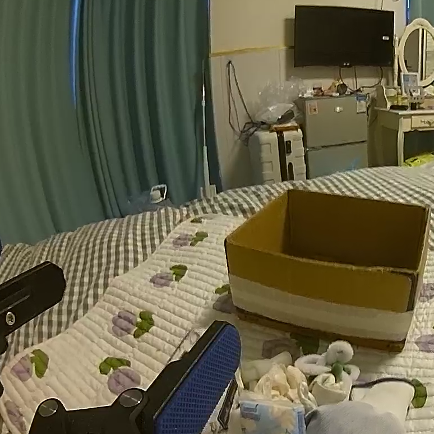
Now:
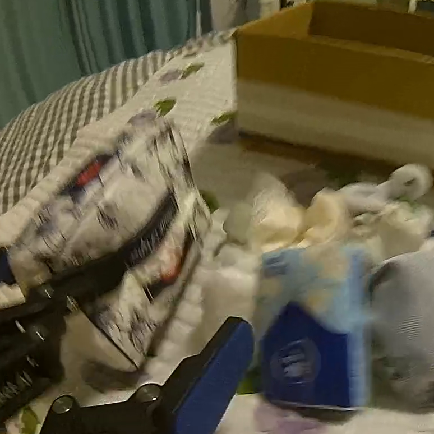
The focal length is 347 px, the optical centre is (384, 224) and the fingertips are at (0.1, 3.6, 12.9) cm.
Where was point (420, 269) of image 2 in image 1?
[333, 414]
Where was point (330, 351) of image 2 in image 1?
out of view
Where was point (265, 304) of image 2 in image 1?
[247, 432]
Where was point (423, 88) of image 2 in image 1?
[353, 286]
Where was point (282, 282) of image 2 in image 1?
[257, 424]
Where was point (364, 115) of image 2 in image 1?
[315, 304]
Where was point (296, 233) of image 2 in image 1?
[269, 387]
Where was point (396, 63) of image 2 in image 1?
[331, 271]
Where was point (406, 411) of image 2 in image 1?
out of view
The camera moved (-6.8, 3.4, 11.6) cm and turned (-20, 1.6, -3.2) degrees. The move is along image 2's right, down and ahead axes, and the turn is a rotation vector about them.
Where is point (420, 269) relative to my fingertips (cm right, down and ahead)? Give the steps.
In image 1: (333, 414)
Lens distortion: too large to triangulate
Estimated depth ≈ 15.2 cm
Right of the camera = (x − centre x) × depth / focal length = (420 − 384) × 15.2 / 347 = 1.6 cm
Down from the camera = (y − centre y) × depth / focal length = (269 − 224) × 15.2 / 347 = 2.0 cm
Offset = (right, down, depth) − fingertips = (1.6, 2.0, 15.2) − (0.1, 3.6, 12.9) = (1.5, -1.6, 2.3) cm
If I closed now, would that point be between the fingertips? no
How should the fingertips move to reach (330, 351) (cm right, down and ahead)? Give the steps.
In image 1: out of view, so can't triangulate
Estimated depth ≈ 13.1 cm
Right of the camera ≈ -2.2 cm
Down from the camera ≈ 5.1 cm
Offset = (right, down, depth) − fingertips = (-2.2, 5.1, 13.1) − (0.1, 3.6, 12.9) = (-2.3, 1.5, 0.2) cm
If I closed now, would that point be between the fingertips? maybe
